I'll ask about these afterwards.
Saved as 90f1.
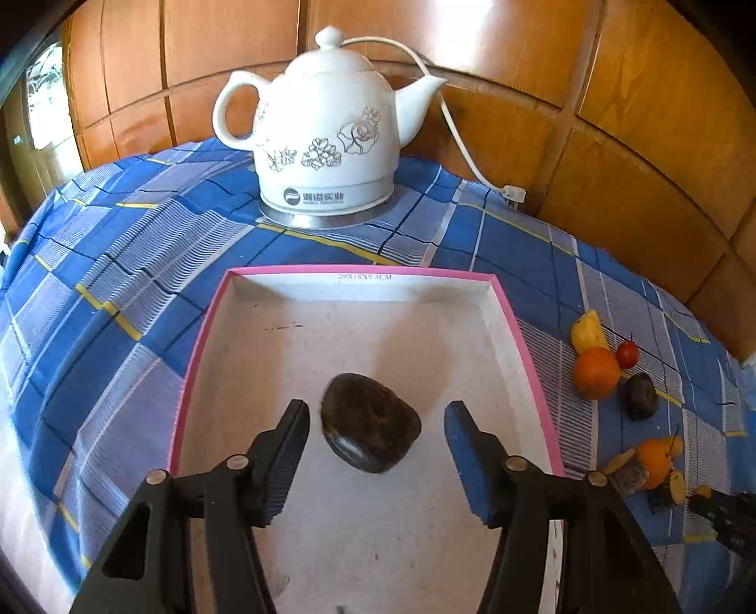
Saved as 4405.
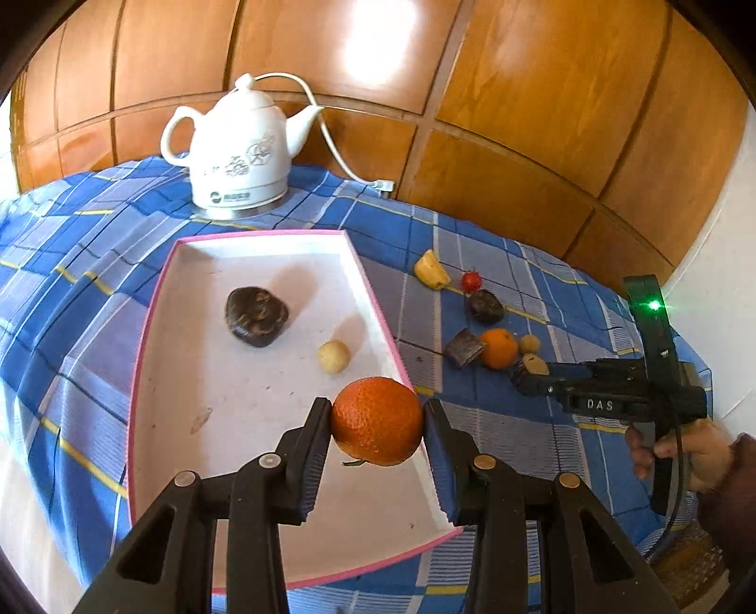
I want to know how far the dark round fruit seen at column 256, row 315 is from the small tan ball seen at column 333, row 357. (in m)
0.066
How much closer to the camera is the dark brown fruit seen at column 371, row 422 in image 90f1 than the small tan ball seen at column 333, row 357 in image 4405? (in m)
0.088
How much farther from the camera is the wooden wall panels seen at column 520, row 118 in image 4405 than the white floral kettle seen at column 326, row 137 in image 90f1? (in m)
0.157
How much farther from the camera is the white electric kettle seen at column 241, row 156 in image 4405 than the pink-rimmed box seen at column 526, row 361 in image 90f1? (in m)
0.125
